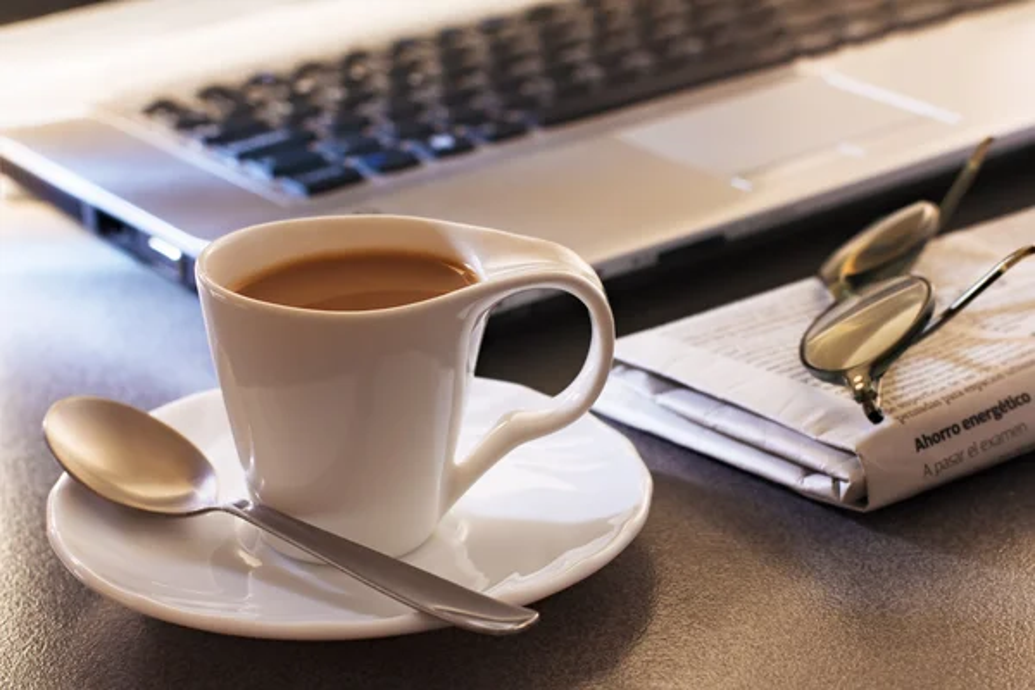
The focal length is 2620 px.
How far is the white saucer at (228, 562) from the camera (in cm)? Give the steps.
Endpoints: (45, 524), (650, 501)
Physical span: about 14.7 cm
Span in pixels = sqrt((650 - 45)^2 + (524 - 501)^2) = 605 px
Depth = focal length * physical span / span in pixels = 2620 * 14.7 / 605 = 63.7 cm
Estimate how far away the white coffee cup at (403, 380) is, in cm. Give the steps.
Endpoints: (206, 338), (616, 338)
Physical span: about 9.8 cm
Span in pixels = 616 - 206 = 410 px
Depth = focal length * physical span / span in pixels = 2620 * 9.8 / 410 = 62.6 cm
